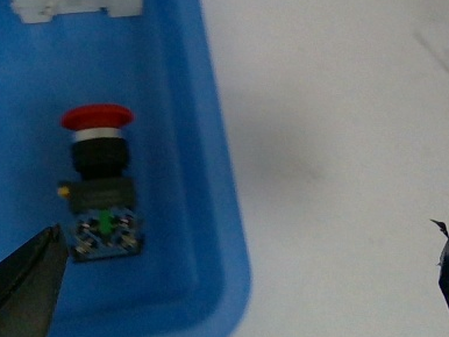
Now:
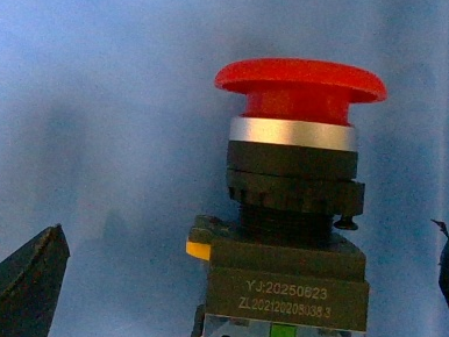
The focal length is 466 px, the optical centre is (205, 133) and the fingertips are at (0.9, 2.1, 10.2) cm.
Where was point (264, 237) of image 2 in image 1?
[91, 178]
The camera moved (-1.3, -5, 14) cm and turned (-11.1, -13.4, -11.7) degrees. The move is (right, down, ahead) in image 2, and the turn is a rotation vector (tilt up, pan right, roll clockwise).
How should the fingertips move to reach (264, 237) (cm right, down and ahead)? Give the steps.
In image 1: (91, 178)
Lens distortion: small
Corrected for the turn = (91, 178) rotated by (11.1, 13.4, 11.7) degrees = (204, 75)
Shift in y = 75 - 237 = -162 px
Pixels from centre = 75 - 133 = -58 px
Depth = (focal length × move down - pixels from centre × move ahead) / shift = (466 × (-5) - (-58) × 14) / (-162) = (-2330 - (-812)) / (-162) = -1518 / (-162) = 9.4 cm
Right of the camera = (x - centre x) × depth / focal length = (264 - 205) × 9.4 / 466 = 1.2 cm
Down from the camera = (y - centre y) × depth / focal length = (237 - 133) × 9.4 / 466 = 2.1 cm
From the fingertips = (right, down, depth) - fingertips = (1.2, 2.1, 9.4) - (0.9, 2.1, 10.2) = (0.3, 0.0, -0.8) cm
Is that point where the fingertips would close? yes
